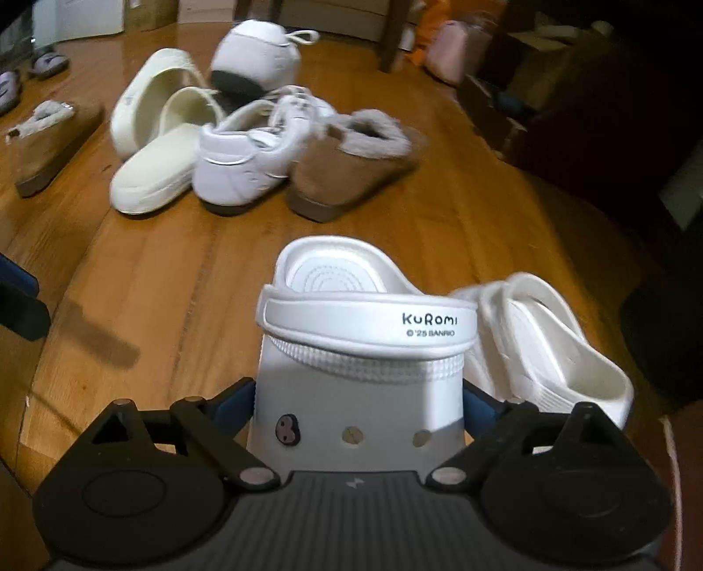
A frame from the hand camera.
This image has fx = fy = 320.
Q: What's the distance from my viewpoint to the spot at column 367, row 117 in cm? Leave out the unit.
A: 31.6
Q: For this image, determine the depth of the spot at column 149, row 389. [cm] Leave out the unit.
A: 19.8
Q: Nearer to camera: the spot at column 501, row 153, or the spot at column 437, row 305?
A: spot at column 437, row 305
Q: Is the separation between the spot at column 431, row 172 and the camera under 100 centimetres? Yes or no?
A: Yes
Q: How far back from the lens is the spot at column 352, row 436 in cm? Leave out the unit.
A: 8.8
